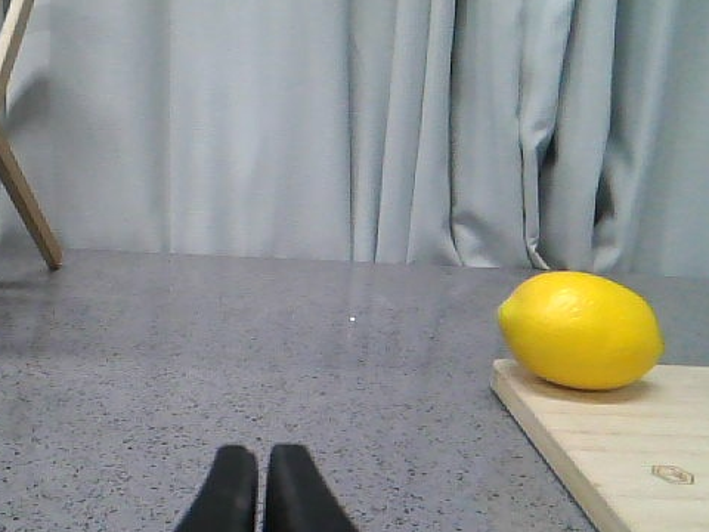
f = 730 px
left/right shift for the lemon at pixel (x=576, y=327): right: 161 millimetres
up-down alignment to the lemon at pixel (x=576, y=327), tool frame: down: 75 millimetres
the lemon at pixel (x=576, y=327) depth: 368 millimetres
